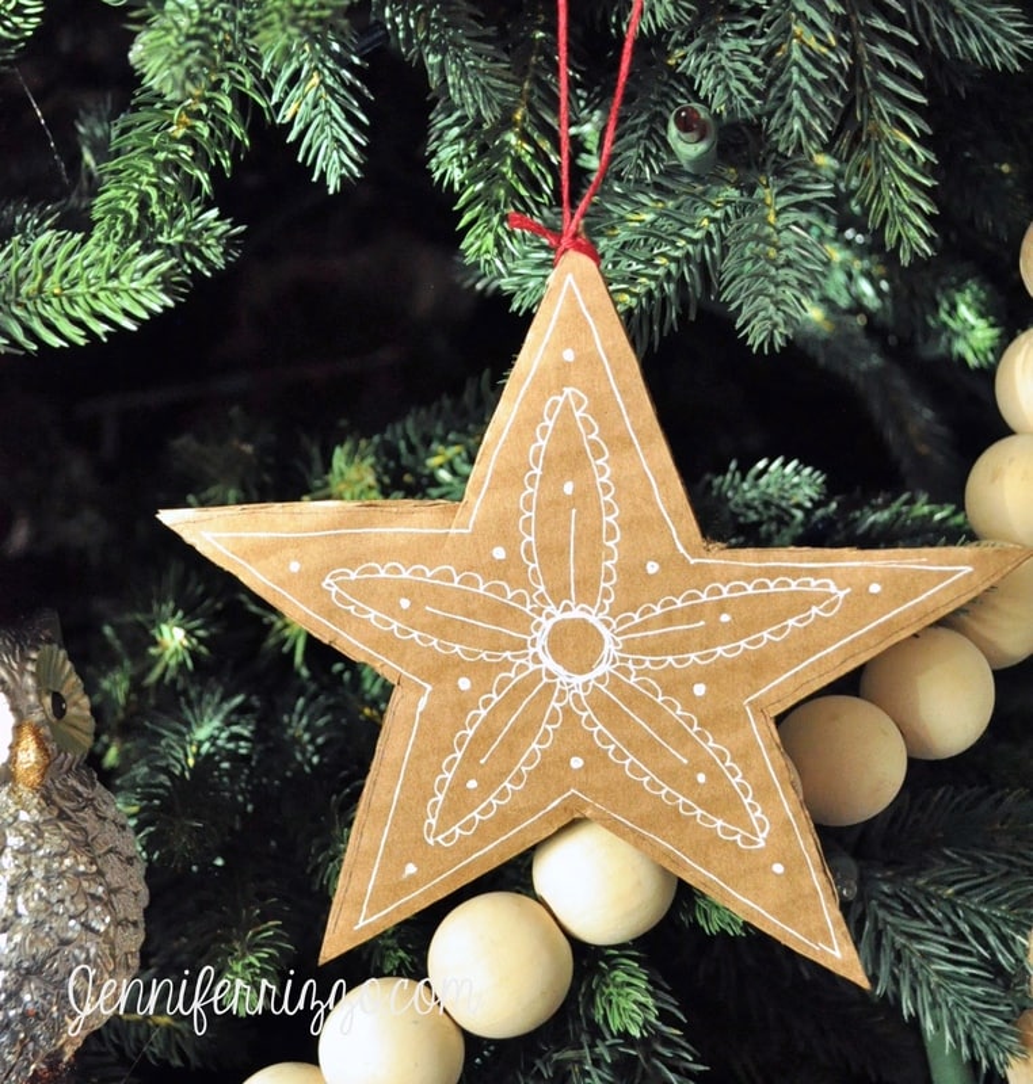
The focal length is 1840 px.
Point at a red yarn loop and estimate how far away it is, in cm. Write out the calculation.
Position in the image: (555, 237)
Opposite edges: (507, 217), (598, 256)
Size in pixels = √((598 - 507)² + (256 - 217)²) = 99 px
True size ≈ 1.7 cm
Distance = focal length · true size / size in pixels = 1840 · 1.7 / 99 = 31.6 cm
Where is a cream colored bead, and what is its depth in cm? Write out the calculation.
Position in the image: (500, 965)
Opposite edges: (472, 899), (528, 1030)
Size in pixels = √((528 - 472)² + (1030 - 899)²) = 142 px
True size ≈ 2.5 cm
Distance = focal length · true size / size in pixels = 1840 · 2.5 / 142 = 32.4 cm
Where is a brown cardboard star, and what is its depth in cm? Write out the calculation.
Position in the image: (583, 647)
Opposite edges: (176, 511), (773, 714)
Size in pixels = √((773 - 176)² + (714 - 511)²) = 631 px
True size ≈ 11.0 cm
Distance = focal length · true size / size in pixels = 1840 · 11.0 / 631 = 32.1 cm
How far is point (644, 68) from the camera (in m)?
0.346
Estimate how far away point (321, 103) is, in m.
0.313
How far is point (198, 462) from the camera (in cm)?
38.7
